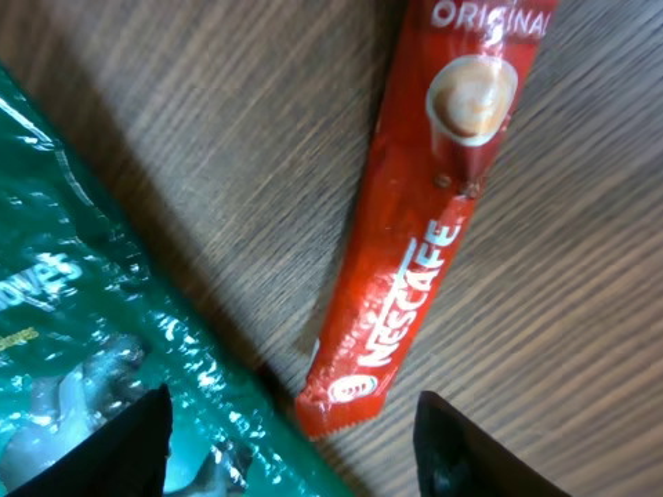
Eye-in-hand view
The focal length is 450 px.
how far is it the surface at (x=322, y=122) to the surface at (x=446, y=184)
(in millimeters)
~31 millimeters
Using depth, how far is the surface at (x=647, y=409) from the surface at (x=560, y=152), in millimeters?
~114 millimeters
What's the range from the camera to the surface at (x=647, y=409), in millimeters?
~169 millimeters
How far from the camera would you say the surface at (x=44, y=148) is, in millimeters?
~86 millimeters
